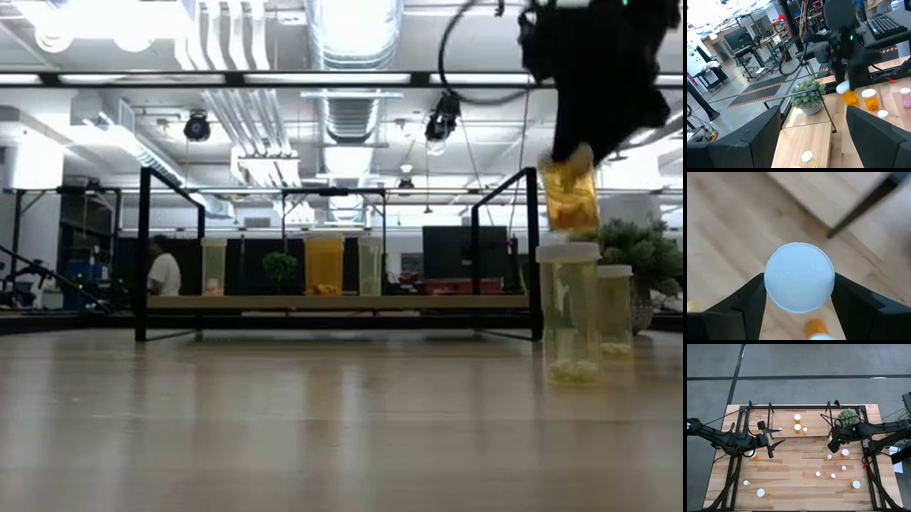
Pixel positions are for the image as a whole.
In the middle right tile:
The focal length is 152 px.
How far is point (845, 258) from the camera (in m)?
0.251
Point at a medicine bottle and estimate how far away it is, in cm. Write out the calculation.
Pixel: (799, 283)
Opposite edges: (799, 242), (799, 312)
Span in pixels = 312 − 242 = 70 px
True span ≈ 4.2 cm
Distance from the camera = focal length × true span ÷ span in pixels = 152 × 4.2 ÷ 70 = 9.1 cm
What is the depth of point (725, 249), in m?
0.269
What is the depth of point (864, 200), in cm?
11.3
